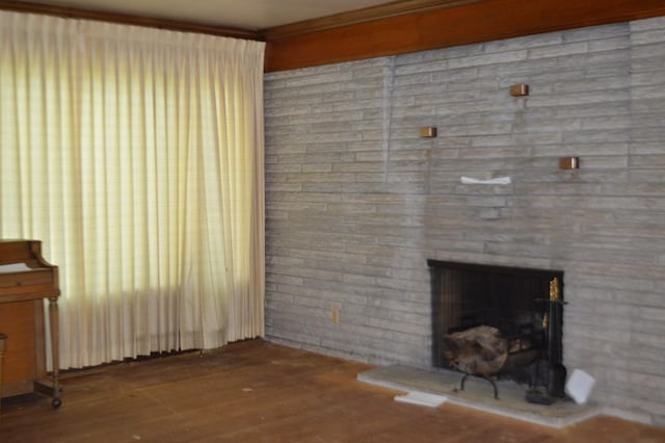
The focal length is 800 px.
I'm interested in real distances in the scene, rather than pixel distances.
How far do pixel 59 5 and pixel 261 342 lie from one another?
9.41 feet

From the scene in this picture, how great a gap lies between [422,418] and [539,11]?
92.6 inches

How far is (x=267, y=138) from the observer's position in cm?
626

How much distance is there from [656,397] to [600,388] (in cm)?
31

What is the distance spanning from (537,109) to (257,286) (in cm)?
266

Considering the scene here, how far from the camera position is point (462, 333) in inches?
189

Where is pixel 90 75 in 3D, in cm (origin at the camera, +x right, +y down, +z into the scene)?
(-160, -97, 530)

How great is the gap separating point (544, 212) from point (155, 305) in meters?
2.78

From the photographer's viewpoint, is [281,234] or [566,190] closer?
[566,190]

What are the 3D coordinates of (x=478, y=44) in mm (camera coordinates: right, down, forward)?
(890, -1080, 4867)

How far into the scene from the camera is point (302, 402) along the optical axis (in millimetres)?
4652

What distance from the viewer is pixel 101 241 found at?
539 cm

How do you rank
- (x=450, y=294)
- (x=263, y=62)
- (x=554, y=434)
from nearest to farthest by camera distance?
(x=554, y=434), (x=450, y=294), (x=263, y=62)

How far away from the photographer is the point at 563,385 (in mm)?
4465

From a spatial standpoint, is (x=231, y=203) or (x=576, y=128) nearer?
(x=576, y=128)

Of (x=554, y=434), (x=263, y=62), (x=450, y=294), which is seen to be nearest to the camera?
(x=554, y=434)

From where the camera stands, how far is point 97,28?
5.30 metres

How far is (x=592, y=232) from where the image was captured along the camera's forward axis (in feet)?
14.3

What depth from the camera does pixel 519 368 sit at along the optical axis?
4.78m

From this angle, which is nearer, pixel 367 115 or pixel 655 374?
pixel 655 374

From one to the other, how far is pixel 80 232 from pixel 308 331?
1826mm

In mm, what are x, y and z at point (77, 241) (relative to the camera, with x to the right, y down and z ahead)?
(-1675, 133, 5242)

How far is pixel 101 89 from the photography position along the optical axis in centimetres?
534
